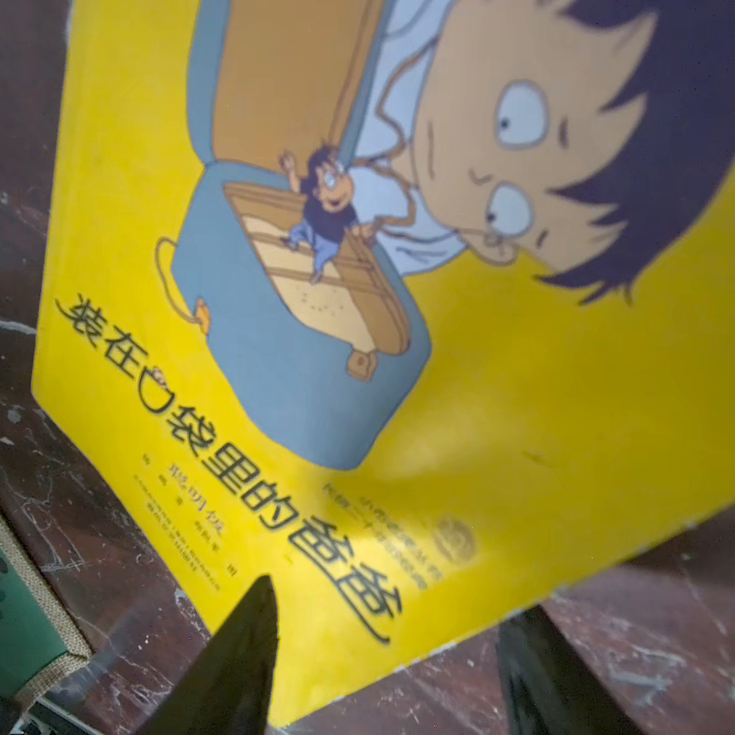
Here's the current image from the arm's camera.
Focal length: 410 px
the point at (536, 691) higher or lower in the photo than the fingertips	lower
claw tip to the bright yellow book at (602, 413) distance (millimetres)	62
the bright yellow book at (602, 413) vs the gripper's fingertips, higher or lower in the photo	higher
